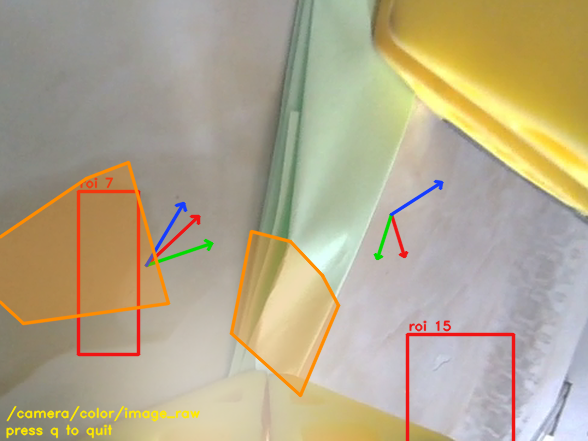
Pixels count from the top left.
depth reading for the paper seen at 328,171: 9.0 centimeters
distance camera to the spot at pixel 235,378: 8.5 centimeters
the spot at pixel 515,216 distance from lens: 19.8 centimeters
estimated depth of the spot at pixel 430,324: 16.2 centimeters
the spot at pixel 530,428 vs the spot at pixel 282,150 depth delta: 38.1 centimeters
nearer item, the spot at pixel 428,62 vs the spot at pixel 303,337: the spot at pixel 428,62
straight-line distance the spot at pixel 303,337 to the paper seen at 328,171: 3.6 centimeters
